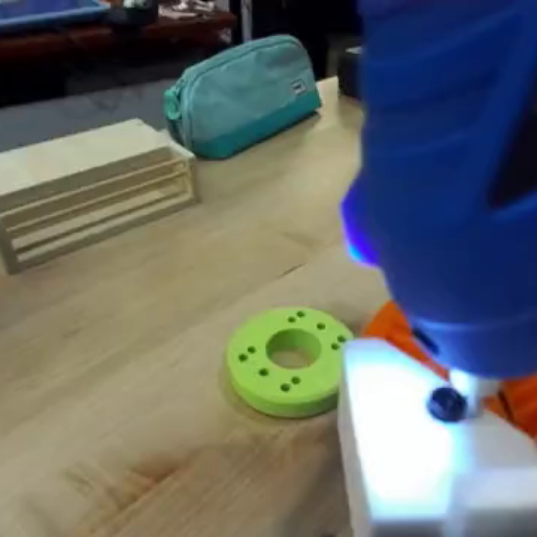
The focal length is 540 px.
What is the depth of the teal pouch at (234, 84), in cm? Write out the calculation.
True size ≈ 10.5 cm
Opposite edges: (219, 54), (261, 139)
Apparent size = √((261 − 219)² + (139 − 54)²) = 95 px
Depth = focal length × true size ÷ apparent size = 540 × 10.5 ÷ 95 = 59.7 cm
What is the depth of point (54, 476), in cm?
30.6
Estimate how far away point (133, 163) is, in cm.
50.7
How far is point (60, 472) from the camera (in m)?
0.308
